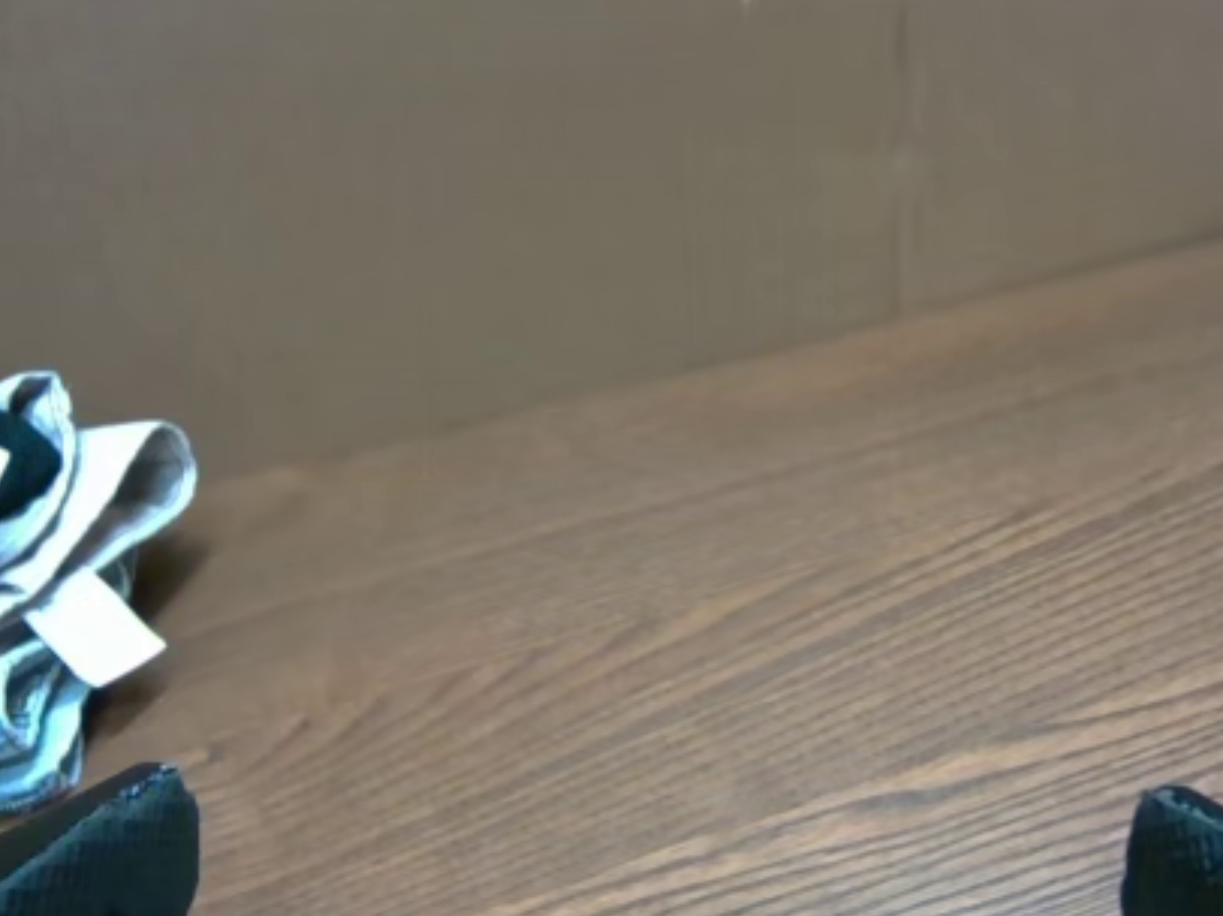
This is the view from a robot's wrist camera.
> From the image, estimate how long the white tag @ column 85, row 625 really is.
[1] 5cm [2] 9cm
1
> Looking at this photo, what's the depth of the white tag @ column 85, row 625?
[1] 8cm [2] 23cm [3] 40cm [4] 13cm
3
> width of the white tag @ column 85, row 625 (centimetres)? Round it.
3cm.
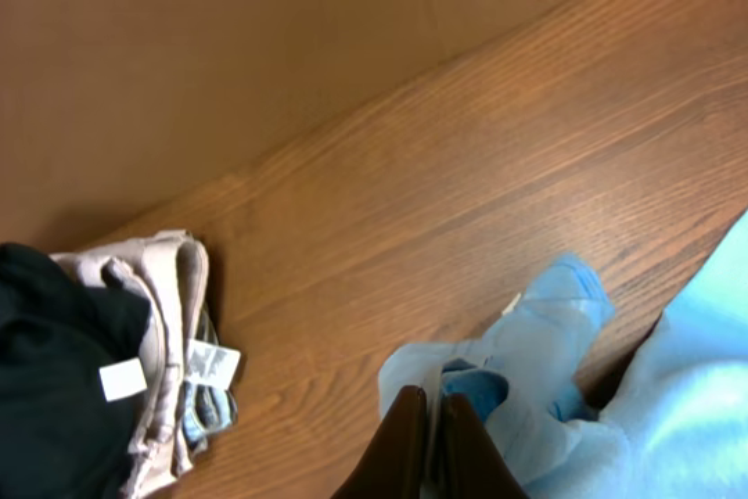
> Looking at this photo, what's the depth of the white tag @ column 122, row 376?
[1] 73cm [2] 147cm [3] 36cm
3
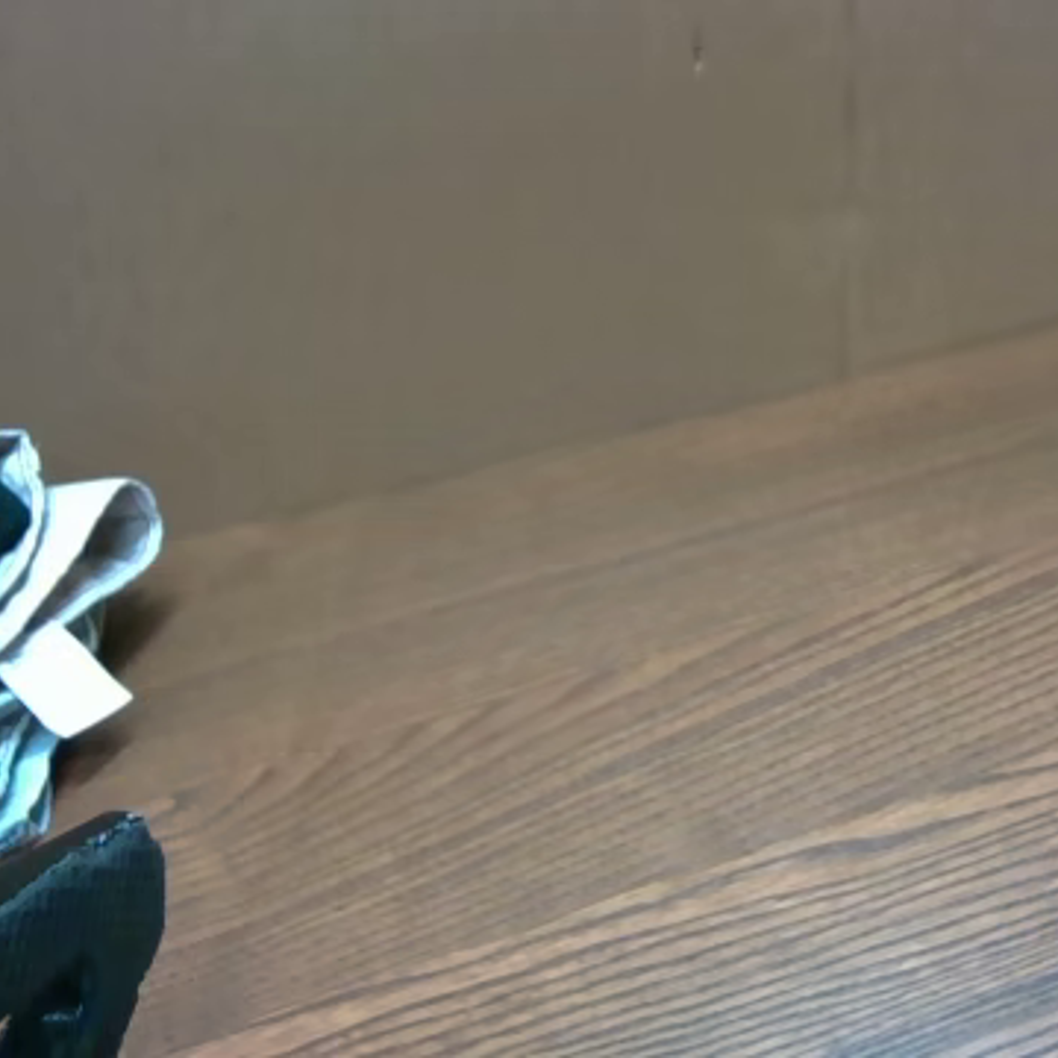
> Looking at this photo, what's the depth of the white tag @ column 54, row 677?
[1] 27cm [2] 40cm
2
